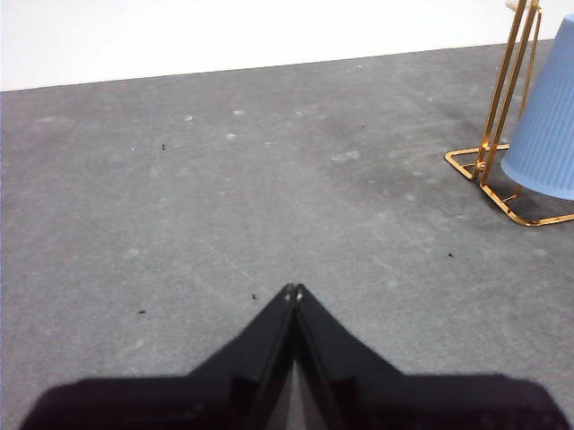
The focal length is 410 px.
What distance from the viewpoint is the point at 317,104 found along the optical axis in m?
0.550

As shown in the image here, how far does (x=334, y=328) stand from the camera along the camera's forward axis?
3.87 inches

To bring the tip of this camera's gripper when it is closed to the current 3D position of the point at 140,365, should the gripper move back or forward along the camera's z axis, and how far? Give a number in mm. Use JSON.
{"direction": "forward", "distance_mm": 101}

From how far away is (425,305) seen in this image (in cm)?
26.3

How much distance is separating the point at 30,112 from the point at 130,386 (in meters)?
0.622

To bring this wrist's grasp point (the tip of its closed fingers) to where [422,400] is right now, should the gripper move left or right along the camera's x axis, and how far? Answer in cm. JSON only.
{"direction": "right", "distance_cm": 1.7}

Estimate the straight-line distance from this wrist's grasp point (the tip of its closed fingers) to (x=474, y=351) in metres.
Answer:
0.155

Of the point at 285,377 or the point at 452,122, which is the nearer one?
the point at 285,377

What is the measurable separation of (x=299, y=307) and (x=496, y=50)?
2.581ft

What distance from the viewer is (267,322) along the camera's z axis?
10.2 cm

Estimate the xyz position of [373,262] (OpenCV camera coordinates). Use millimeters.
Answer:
(58, 34, 297)

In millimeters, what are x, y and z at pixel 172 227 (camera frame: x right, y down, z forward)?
(-100, 10, 337)

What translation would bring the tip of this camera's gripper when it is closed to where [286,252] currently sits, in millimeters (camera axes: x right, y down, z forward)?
(-5, 1, 175)

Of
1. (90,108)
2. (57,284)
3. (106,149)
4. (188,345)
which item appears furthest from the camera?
(90,108)

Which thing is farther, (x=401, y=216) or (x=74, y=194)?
(x=74, y=194)

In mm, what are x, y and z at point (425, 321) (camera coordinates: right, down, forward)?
(82, 66, 253)

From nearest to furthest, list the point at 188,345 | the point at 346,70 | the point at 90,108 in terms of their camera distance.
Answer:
the point at 188,345 → the point at 90,108 → the point at 346,70

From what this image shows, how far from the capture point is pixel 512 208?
34.6cm

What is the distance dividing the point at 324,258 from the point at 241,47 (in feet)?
1.648

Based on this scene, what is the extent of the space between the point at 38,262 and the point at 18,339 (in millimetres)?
73

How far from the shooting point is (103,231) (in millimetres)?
334

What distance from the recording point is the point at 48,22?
1.940 feet

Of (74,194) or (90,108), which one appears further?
(90,108)

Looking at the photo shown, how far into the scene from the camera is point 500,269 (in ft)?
0.944

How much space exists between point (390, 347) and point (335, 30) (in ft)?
1.995

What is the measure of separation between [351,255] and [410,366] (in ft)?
0.314

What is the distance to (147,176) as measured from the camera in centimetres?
40.5
